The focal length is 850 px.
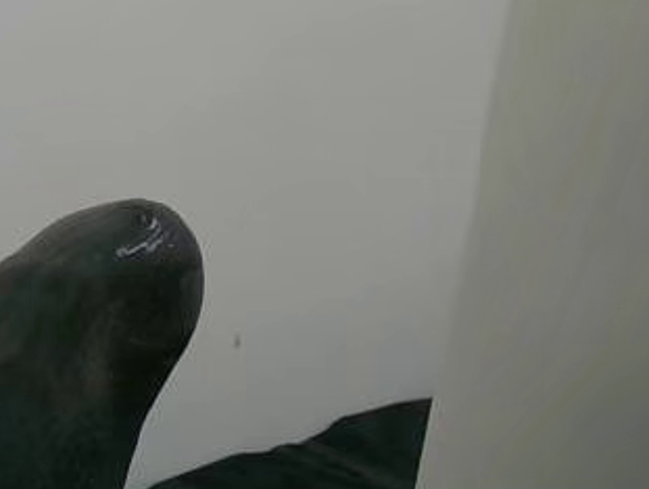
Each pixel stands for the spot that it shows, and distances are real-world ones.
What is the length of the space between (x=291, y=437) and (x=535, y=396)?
646 millimetres

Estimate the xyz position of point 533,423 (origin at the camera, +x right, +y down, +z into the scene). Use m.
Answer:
(0.017, 0.014, 0.068)

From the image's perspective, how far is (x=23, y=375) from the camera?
0.07 meters

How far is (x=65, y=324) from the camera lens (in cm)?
7.3

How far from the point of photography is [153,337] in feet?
0.28

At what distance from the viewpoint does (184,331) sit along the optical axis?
91mm

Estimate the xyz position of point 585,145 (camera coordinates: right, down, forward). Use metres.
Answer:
(0.020, -0.007, 0.062)

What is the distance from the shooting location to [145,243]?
8.5 centimetres

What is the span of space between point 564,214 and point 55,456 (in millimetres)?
43

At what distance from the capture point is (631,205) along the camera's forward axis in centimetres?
6.1

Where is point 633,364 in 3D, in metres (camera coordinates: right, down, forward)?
(0.023, 0.009, 0.062)

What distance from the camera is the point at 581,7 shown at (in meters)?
0.06

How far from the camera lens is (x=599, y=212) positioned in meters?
0.06

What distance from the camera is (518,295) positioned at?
67mm
